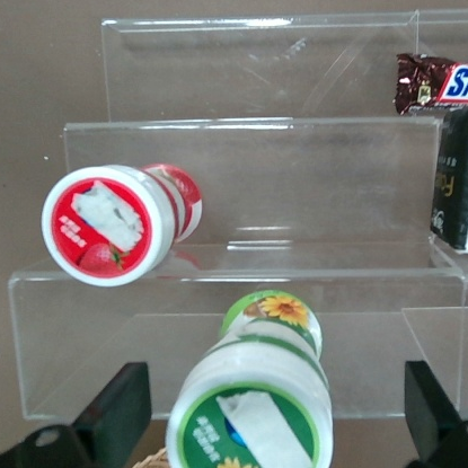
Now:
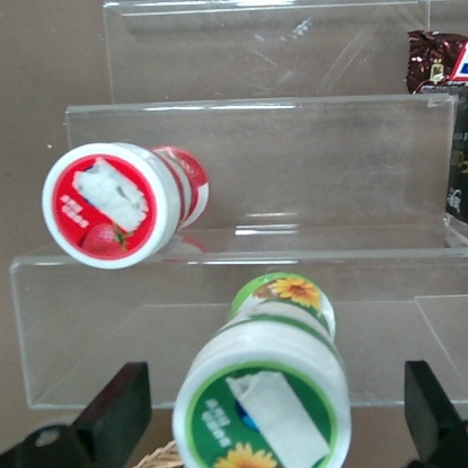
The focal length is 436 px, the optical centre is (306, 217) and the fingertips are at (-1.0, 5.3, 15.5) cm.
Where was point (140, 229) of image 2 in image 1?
[136, 249]
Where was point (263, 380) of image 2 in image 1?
[250, 399]
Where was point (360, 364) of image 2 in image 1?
[345, 378]
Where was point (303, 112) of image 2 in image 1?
[295, 132]
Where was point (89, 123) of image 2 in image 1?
[87, 140]
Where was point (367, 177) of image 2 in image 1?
[355, 196]
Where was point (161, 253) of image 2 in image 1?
[156, 269]
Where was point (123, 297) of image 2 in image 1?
[118, 309]
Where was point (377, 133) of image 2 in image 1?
[365, 154]
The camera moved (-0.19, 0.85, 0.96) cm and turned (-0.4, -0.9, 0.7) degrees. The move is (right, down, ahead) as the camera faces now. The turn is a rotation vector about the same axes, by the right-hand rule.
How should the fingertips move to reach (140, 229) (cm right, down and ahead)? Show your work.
Same point in image 1: (136, 249)
Lens distortion: small
With the camera's turn undone = (136, 249) rotated by (0.4, 0.9, -0.7) degrees = (144, 248)
Disparity in y = 248 - 229 = 19 px
Pixels from centre = 248 - 217 = 31 px
Depth = (focal length · move down - pixels from centre · move ahead) / disparity = (436 · 0.85 - 31 · 0.96) / 19 = (370.6 - 29.76) / 19 = 340.84 / 19 = 17.9 cm
Right of the camera = (x - centre x) · depth / focal length = (140 - 306) · 17.9 / 436 = -6.8 cm
Down from the camera = (y - centre y) · depth / focal length = (229 - 217) · 17.9 / 436 = 0.5 cm
Offset = (right, down, depth) - fingertips = (-6.8, 0.5, 17.9) - (-1.0, 5.3, 15.5) = (-5.8, -4.8, 2.4) cm
If I closed now, would that point be between the fingertips? no
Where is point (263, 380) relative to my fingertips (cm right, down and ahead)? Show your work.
Same point in image 1: (250, 399)
Lens distortion: small
With the camera's turn undone = (250, 399) rotated by (0.4, 0.9, -0.7) degrees = (259, 396)
Disparity in y = 396 - 380 = 16 px
Pixels from centre = 396 - 217 = 179 px
Depth = (focal length · move down - pixels from centre · move ahead) / disparity = (436 · 0.85 - 179 · 0.96) / 16 = (370.6 - 171.84) / 16 = 198.76 / 16 = 12.4 cm
Right of the camera = (x - centre x) · depth / focal length = (263 - 306) · 12.4 / 436 = -1.2 cm
Down from the camera = (y - centre y) · depth / focal length = (380 - 217) · 12.4 / 436 = 4.6 cm
Offset = (right, down, depth) - fingertips = (-1.2, 4.6, 12.4) - (-1.0, 5.3, 15.5) = (-0.2, -0.7, -3.1) cm
If I closed now, would that point be between the fingertips? maybe
